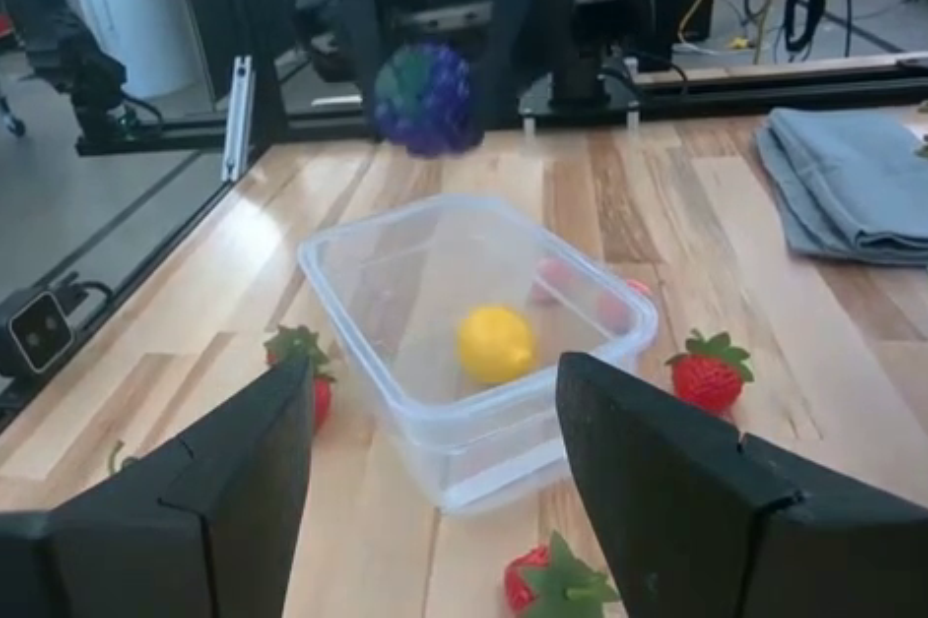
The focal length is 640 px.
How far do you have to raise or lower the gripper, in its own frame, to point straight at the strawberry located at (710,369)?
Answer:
0.099 m down
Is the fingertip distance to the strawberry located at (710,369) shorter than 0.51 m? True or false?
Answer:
true
